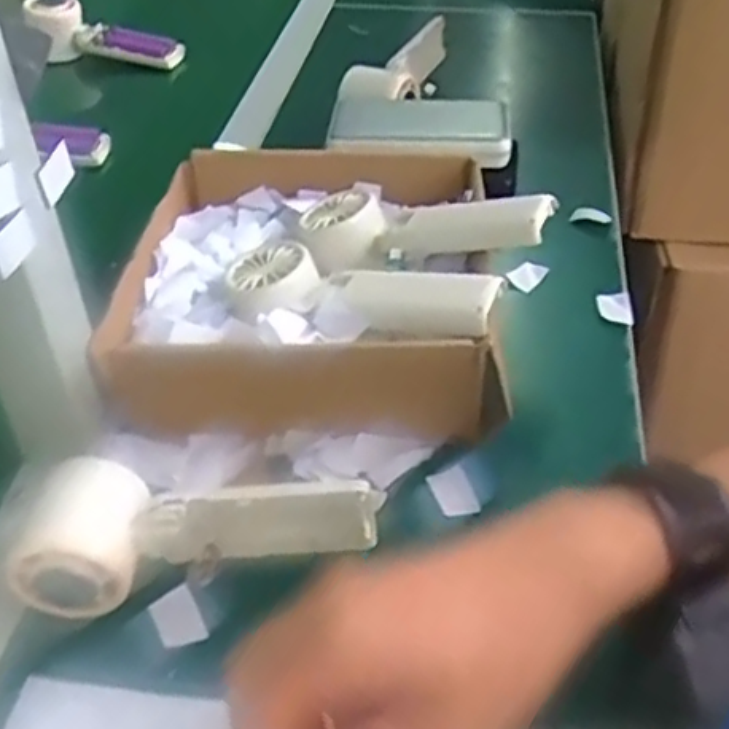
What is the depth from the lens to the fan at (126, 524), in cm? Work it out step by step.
Edge pixels: (30, 515), (375, 546)
Physical size across the view: about 16.9 cm
Size in the image = sqrt((375 - 30)^2 + (546 - 515)^2) = 346 px
Focal length: about 900 px
Depth = focal length * physical size / size in the image = 900 * 16.9 / 346 = 44.0 cm
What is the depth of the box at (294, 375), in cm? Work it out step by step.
Edge pixels: (89, 341), (499, 344)
Physical size across the view: about 25.3 cm
Size in the image = sqrt((499 - 89)^2 + (344 - 341)^2) = 410 px
Depth = focal length * physical size / size in the image = 900 * 25.3 / 410 = 55.5 cm
